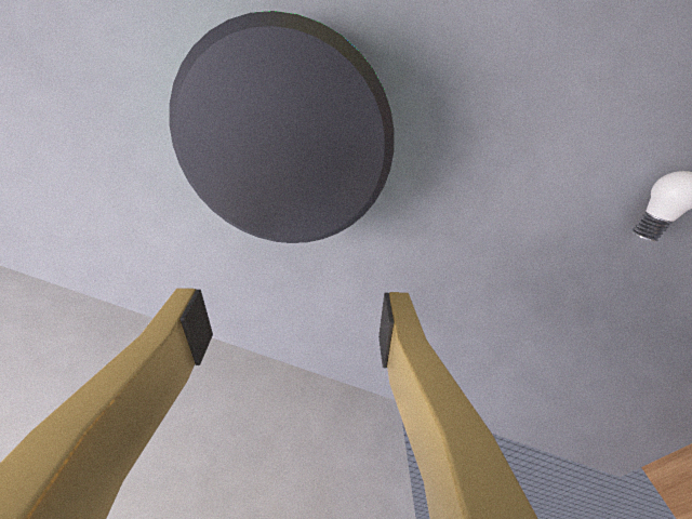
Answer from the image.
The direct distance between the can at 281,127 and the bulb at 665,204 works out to 7.1in.
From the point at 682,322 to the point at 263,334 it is 11.0in.
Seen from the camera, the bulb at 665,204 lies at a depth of 6.2in.
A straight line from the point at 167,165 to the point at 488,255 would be 7.0in long.
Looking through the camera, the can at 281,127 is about 4.7in away.
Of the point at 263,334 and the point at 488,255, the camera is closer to the point at 488,255.
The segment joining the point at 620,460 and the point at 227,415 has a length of 20.4in.
